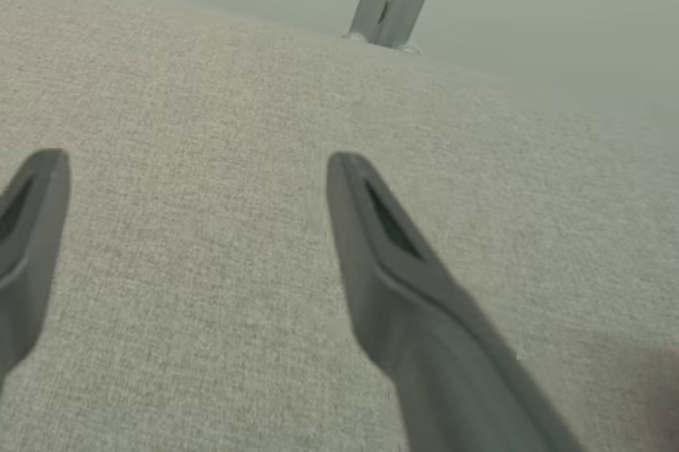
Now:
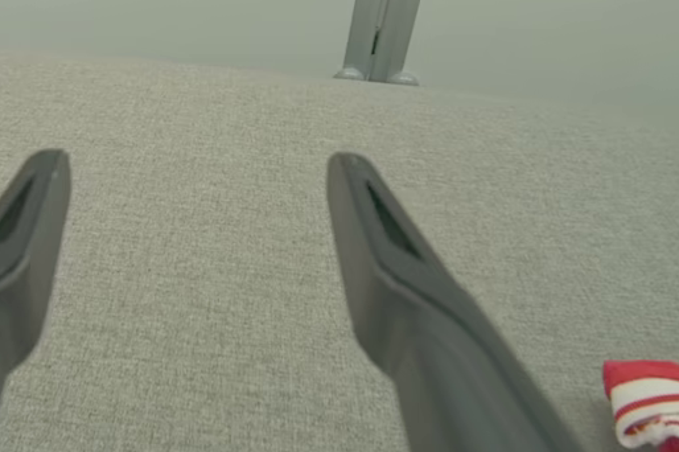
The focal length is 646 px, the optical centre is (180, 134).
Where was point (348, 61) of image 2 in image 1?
[355, 26]
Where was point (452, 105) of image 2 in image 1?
[463, 79]
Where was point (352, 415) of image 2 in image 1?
[344, 357]
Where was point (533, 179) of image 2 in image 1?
[535, 159]
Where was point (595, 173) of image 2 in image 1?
[595, 162]
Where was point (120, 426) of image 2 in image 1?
[119, 341]
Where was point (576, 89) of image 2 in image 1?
[574, 84]
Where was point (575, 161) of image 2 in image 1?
[577, 148]
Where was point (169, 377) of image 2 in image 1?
[170, 301]
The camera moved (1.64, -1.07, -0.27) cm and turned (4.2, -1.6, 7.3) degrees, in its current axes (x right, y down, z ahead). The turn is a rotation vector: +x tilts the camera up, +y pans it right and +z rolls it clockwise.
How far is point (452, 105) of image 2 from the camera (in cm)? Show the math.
Same point in image 1: (463, 79)
Lens distortion: small
Corrected for the turn = (463, 79) rotated by (-4.2, 1.6, -7.3) degrees = (477, 89)
Disparity in x = 477 - 452 = 25 px
Pixels from centre = 477 - 180 = 297 px
Depth = (focal length * move right - pixels from centre * move ahead) / disparity = (646 * 1.64 - 297 * (-0.27)) / 25 = (1059.44 - (-80.19)) / 25 = 1139.63 / 25 = 45.6 cm
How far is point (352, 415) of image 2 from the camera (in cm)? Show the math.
Same point in image 1: (344, 357)
Lens distortion: small
Corrected for the turn = (344, 357) rotated by (-4.2, 1.6, -7.3) degrees = (399, 388)
Disparity in x = 399 - 352 = 47 px
Pixels from centre = 399 - 180 = 219 px
Depth = (focal length * move right - pixels from centre * move ahead) / disparity = (646 * 1.64 - 219 * (-0.27)) / 47 = (1059.44 - (-59.13)) / 47 = 1118.57 / 47 = 23.8 cm
